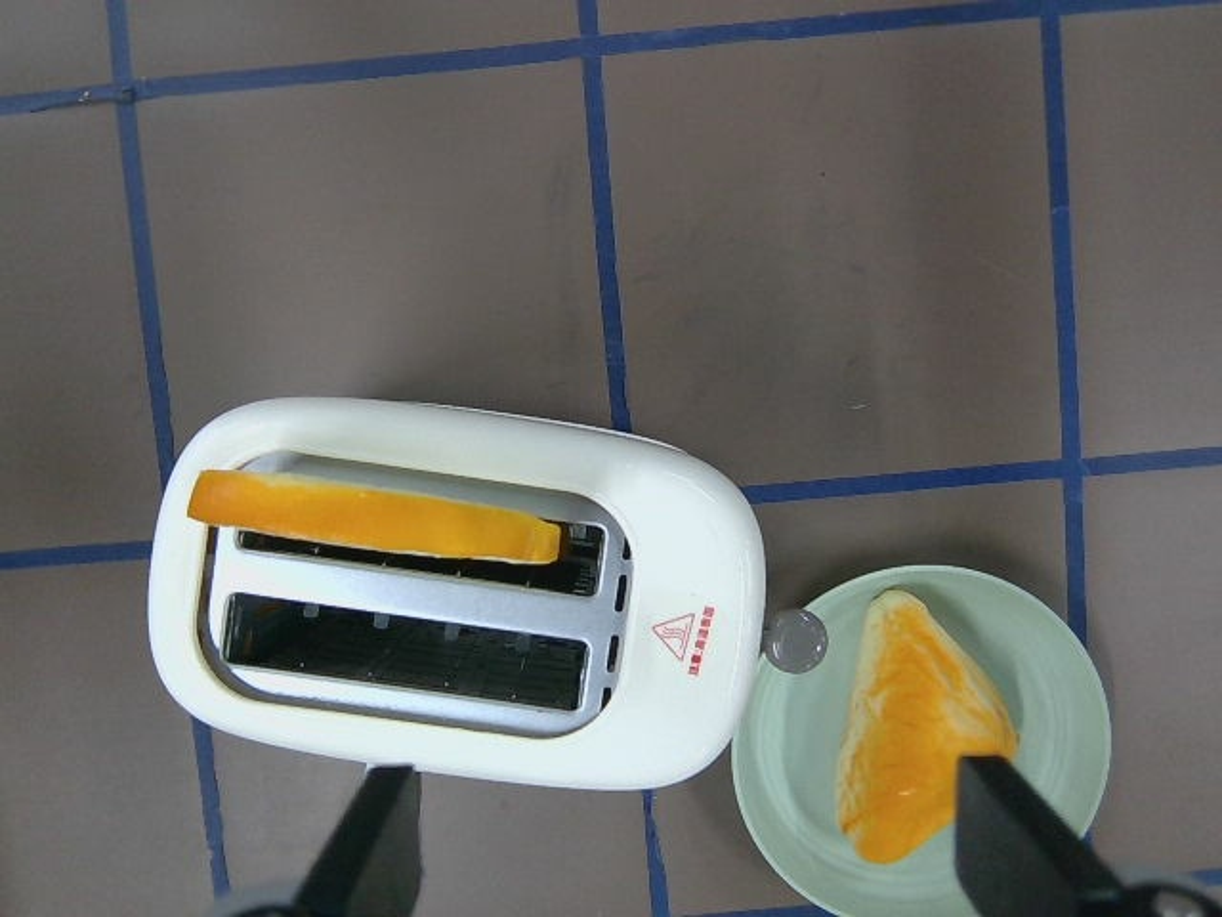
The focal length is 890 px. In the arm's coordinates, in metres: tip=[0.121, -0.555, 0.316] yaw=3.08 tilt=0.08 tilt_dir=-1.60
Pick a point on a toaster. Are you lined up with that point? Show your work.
Toaster: pixel (596, 667)
Spot straight below the gripper: (651, 609)
Offset right in the picture ≈ -0.020 m
Offset up in the picture ≈ -0.021 m
Picture right, in the arm's axes = (cos(yaw), sin(yaw)) = (cos(3.08), sin(3.08)) = (-0.998, 0.062)
Picture up, in the arm's axes = (-sin(yaw), cos(yaw)) = (-0.062, -0.998)
Move = offset right × picture right + offset up × picture up = -0.020 × (-0.998, 0.062) + (-0.021) × (-0.062, -0.998) = (0.021, 0.020) m
Goal = tip + move = (0.121, -0.555) + (0.021, 0.020) = (0.142, -0.535) m
Length of the move = √(0.021² + 0.020²) = 0.029 m
Lined up (within 0.02 m)? 0.029 ≥ 0.02, so no
